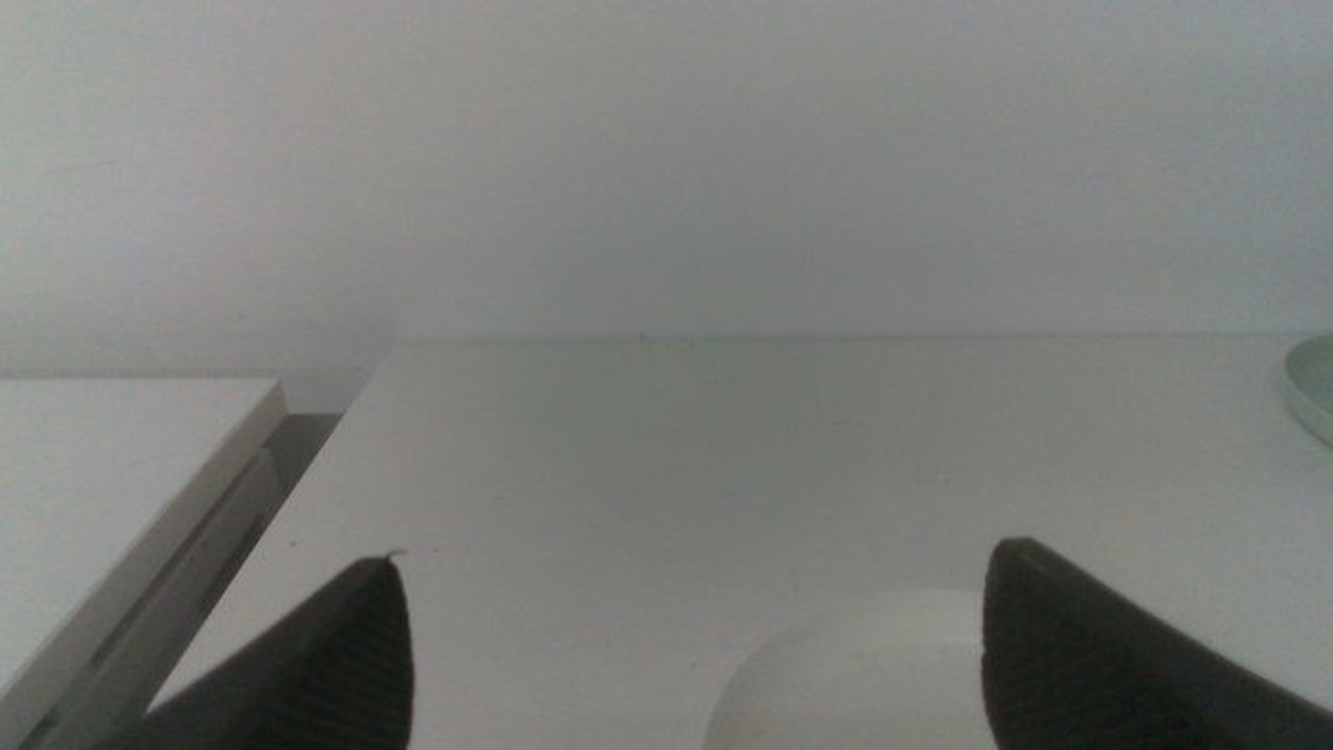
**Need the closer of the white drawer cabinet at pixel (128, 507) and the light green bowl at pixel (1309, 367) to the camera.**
the white drawer cabinet

